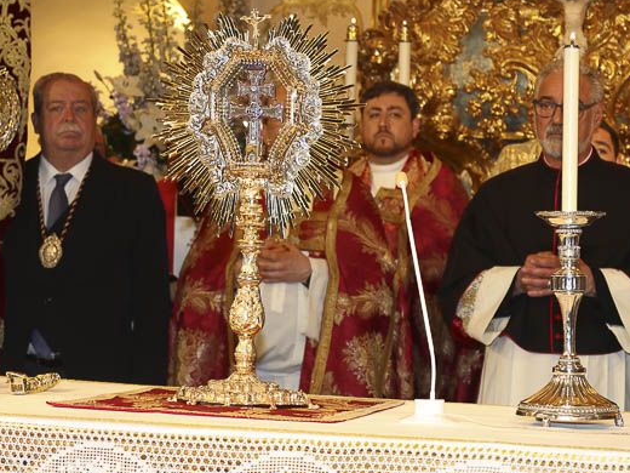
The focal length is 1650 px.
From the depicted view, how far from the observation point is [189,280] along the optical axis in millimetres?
5438

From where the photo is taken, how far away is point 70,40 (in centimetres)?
1029

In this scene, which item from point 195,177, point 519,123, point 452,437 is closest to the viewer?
point 452,437

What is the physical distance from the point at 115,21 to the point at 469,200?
5438 mm

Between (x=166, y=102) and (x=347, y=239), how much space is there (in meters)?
1.78

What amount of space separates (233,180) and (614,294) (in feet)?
4.59

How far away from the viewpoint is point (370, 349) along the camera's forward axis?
208 inches

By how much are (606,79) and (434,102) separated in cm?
81

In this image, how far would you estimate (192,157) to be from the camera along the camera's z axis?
3582 millimetres

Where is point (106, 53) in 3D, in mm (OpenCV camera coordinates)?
(-1324, -1156, 10433)

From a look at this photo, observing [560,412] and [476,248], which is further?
[476,248]

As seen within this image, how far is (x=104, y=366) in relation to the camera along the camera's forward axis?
4704 mm

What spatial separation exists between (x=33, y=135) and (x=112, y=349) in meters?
5.17

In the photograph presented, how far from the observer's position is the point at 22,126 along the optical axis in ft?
15.9

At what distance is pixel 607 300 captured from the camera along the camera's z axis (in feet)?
14.7

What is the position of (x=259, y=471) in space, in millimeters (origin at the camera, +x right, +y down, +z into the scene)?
(-100, 427, 3018)

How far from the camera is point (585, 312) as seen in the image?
14.9 ft

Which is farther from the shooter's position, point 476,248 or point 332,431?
point 476,248

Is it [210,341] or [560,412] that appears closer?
[560,412]

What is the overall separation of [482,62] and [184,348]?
2.82 m

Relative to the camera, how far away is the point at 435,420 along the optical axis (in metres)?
3.21

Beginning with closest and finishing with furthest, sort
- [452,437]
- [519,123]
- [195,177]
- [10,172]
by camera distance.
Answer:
[452,437] → [195,177] → [10,172] → [519,123]

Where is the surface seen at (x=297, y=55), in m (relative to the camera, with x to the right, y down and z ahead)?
(-0.04, -0.38, 3.47)
